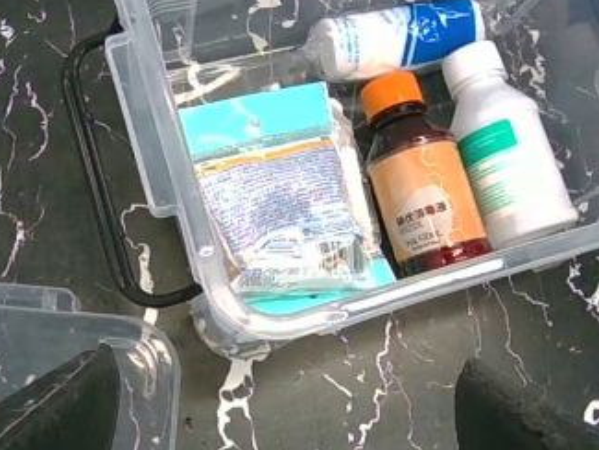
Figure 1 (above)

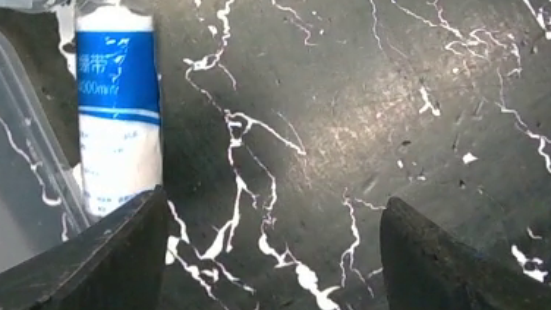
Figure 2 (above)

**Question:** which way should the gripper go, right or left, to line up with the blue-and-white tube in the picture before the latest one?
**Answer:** right

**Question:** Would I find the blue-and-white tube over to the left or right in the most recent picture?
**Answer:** left

